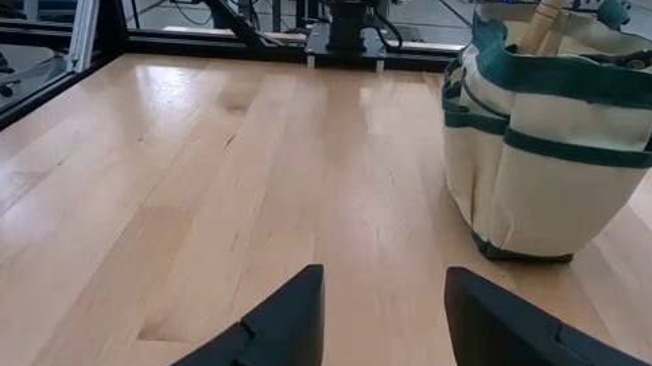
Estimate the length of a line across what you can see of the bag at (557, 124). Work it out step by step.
Real size ≈ 18.5 cm
Endpoints: (489, 257), (607, 29)
Apparent size = √((607 - 489)² + (257 - 29)²) = 257 px
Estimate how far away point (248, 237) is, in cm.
32.6
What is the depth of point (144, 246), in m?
0.310
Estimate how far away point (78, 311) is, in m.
0.258
